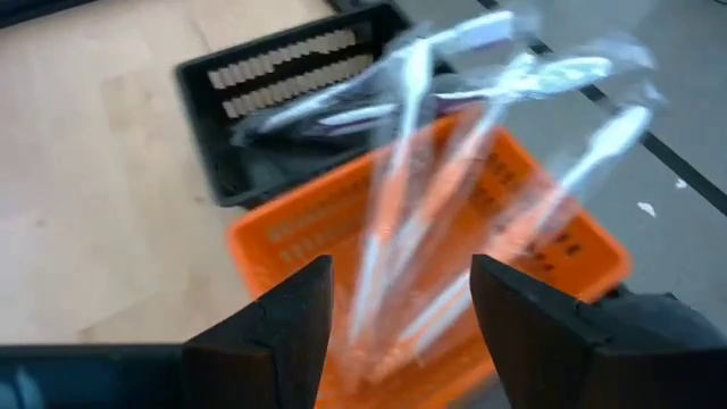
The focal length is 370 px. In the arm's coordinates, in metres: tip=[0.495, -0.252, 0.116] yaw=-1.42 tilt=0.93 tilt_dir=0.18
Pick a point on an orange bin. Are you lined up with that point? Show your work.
Orange bin: pixel (307, 225)
Going straight down, the gripper lands at: (392, 333)
Error right in the picture ~ -0.044 m
Error up in the picture ~ 0.051 m
Picture right, in the arm's axes = (cos(yaw), sin(yaw)) = (cos(-1.42), sin(-1.42)) = (0.150, -0.989)
Picture up, in the arm's axes = (-sin(yaw), cos(yaw)) = (0.989, 0.150)
Move = error right * picture right + error up * picture up = -0.044 * (0.150, -0.989) + 0.051 * (0.989, 0.150) = (0.044, 0.051) m
Goal = tip + move = (0.495, -0.252) + (0.044, 0.051) = (0.539, -0.201) m
Distance to move = sqrt(0.044**2 + 0.051**2) = 0.067 m
Lined up (within 0.02 m)? 0.067 >= 0.02, so no
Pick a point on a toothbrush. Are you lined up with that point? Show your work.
Toothbrush: pixel (615, 138)
Going straight down, the gripper lands at: (392, 333)
Error right in the picture ~ 0.103 m
Error up in the picture ~ 0.073 m
Picture right, in the arm's axes = (cos(yaw), sin(yaw)) = (cos(-1.42), sin(-1.42)) = (0.150, -0.989)
Picture up, in the arm's axes = (-sin(yaw), cos(yaw)) = (0.989, 0.150)
Move = error right * picture right + error up * picture up = 0.103 * (0.150, -0.989) + 0.073 * (0.989, 0.150) = (0.088, -0.091) m
Goal = tip + move = (0.495, -0.252) + (0.088, -0.091) = (0.583, -0.343) m
Distance to move = sqrt(0.088**2 + (-0.091)**2) = 0.127 m
Lined up (within 0.02 m)? 0.127 >= 0.02, so no
